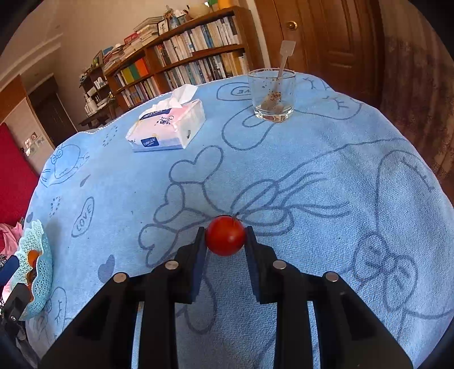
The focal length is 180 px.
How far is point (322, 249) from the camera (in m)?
0.120
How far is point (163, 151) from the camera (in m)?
0.265
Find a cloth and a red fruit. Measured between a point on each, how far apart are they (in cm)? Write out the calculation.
Cloth: pixel (330, 186), depth ≈ 15.3 cm
Red fruit: pixel (226, 233), depth ≈ 10.8 cm
Difference in the image plane ≈ 10.9 cm
Depth difference = 15.3 - 10.8 = 4.5 cm
Distance = √(difference in the image plane² + depth difference²) = √(10.9² + 4.5²) = 11.8 cm
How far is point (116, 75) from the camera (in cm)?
138.4
